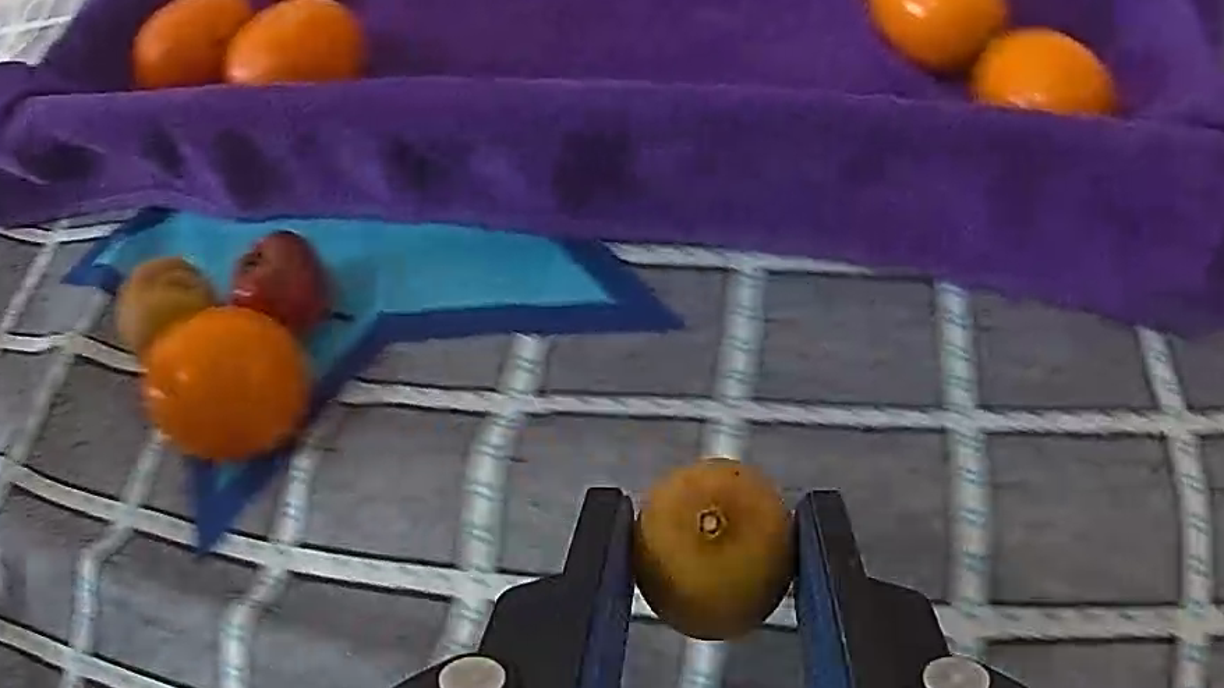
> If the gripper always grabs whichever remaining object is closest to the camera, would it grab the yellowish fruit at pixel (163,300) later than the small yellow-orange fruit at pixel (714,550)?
Yes
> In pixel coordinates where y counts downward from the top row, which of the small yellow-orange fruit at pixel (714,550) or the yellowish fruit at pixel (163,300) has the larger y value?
The small yellow-orange fruit
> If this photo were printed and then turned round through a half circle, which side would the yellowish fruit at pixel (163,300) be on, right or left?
Right
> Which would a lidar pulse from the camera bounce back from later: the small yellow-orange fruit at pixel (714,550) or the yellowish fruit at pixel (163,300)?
The yellowish fruit
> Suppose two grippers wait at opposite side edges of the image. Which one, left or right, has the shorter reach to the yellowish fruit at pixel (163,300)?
Left
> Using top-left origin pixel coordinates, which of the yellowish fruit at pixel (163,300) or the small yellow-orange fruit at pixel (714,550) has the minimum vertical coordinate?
The yellowish fruit
